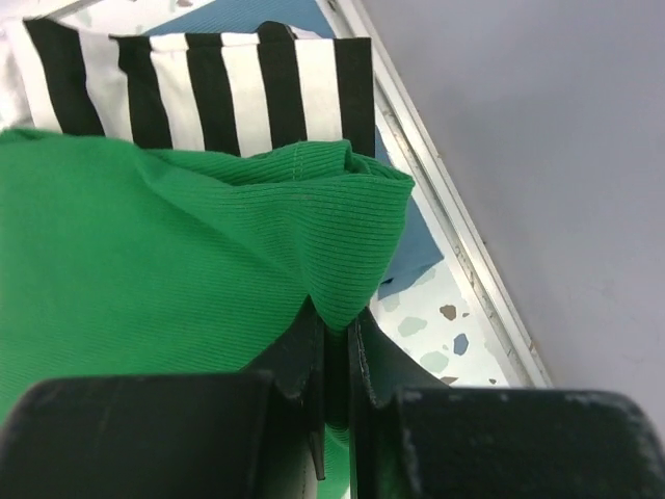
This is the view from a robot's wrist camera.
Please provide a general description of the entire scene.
A dark two-jawed gripper pinches a green ribbed cloth in the foreground. Behind it lie a black-and-white striped cloth and a blue piece of material on a white speckled surface. A plain grey area occupies the right side, beyond a pale edge strip.
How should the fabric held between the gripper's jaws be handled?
It should be held firmly yet gently and lifted slowly, so that it neither slips nor drags the neighbouring fabric along.
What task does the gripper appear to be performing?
The gripper appears to be picking up or rearranging a piece of cloth from a group of fabrics.
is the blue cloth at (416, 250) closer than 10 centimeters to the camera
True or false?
False.
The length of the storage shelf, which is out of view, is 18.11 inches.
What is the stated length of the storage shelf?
The stated length of the storage shelf is 18.11 inches.
